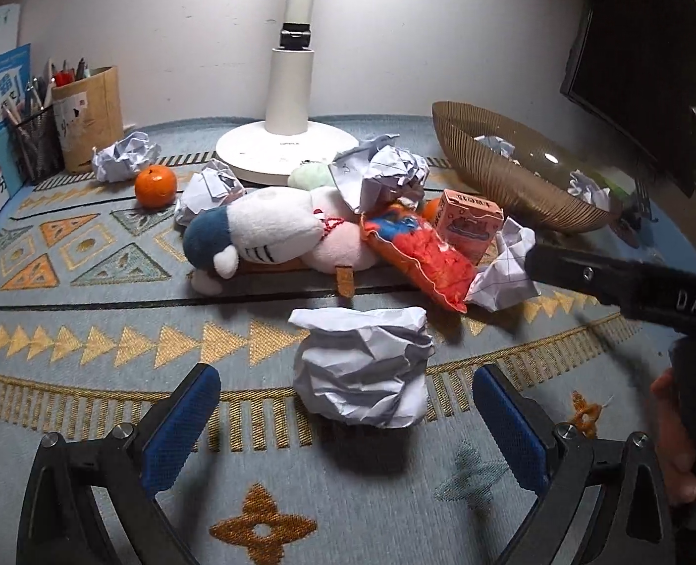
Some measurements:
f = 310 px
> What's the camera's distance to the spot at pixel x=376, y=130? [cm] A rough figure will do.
Close to 38 cm.
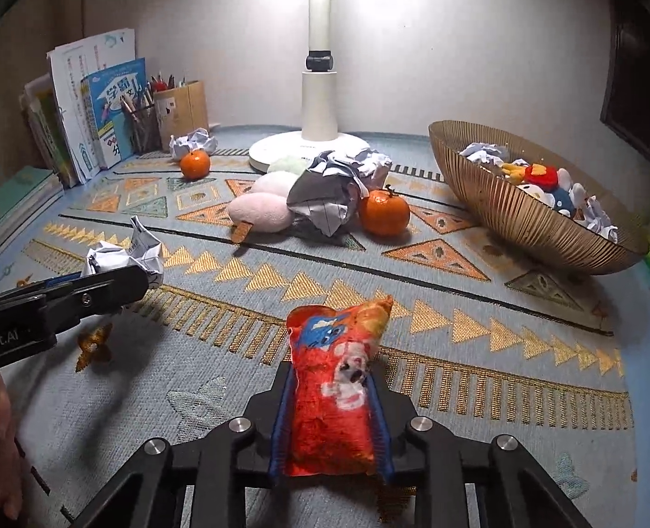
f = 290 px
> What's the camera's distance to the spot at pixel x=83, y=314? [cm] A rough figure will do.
Close to 9 cm.
